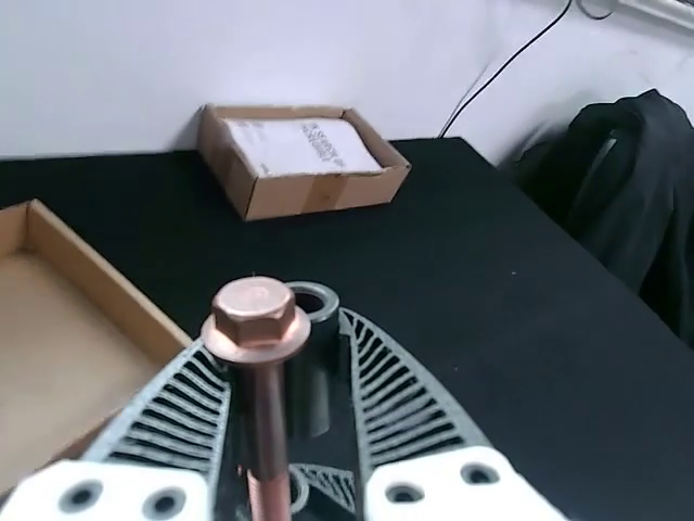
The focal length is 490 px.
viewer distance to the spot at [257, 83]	21.0 inches
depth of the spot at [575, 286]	26.4 inches
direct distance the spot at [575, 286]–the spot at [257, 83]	19.2 inches
